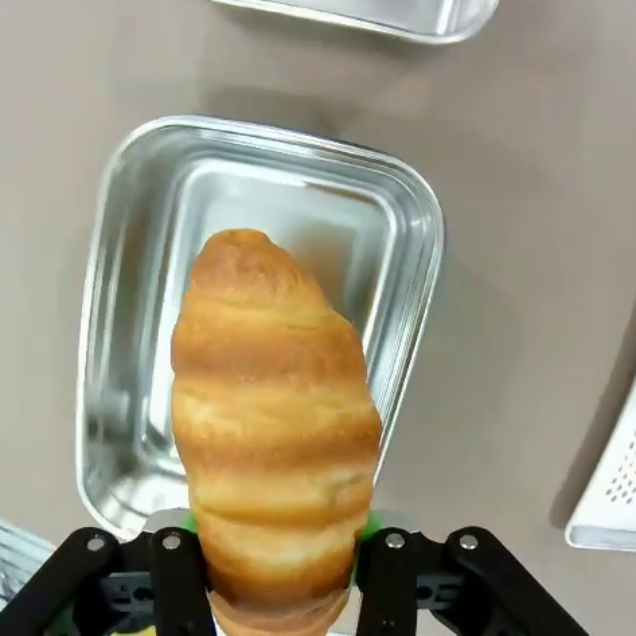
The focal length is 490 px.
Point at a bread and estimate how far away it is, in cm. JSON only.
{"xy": [274, 406], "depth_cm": 9.9}
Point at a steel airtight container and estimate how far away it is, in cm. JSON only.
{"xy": [128, 260], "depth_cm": 20.0}
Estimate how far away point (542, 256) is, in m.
0.208
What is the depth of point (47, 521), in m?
0.294
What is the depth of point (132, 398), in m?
0.232
